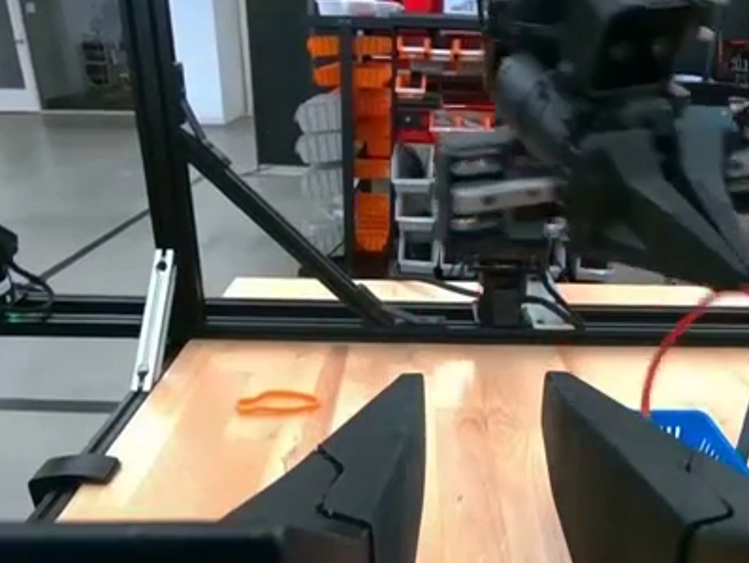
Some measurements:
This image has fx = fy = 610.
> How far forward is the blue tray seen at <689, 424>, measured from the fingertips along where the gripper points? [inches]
12.4 in
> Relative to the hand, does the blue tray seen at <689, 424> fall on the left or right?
Right
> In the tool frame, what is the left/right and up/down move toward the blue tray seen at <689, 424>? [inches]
7.9 in to the right, 8.3 in down
